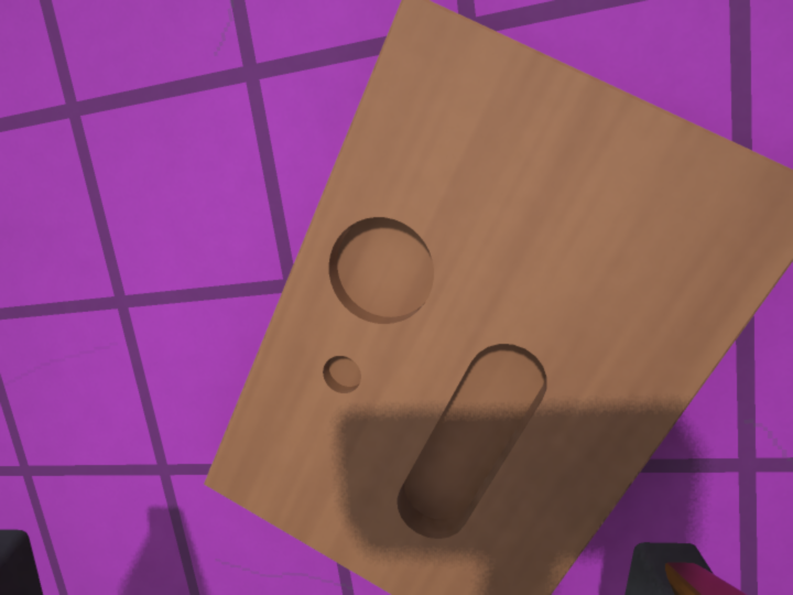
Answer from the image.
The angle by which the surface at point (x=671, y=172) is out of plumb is 90°.
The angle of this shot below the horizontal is 70°.
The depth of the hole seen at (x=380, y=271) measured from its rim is 0.005 meters.
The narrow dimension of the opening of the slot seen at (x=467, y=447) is 0.015 meters.
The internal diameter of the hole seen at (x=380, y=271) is 0.020 meters.
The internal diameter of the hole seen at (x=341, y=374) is 0.008 meters.
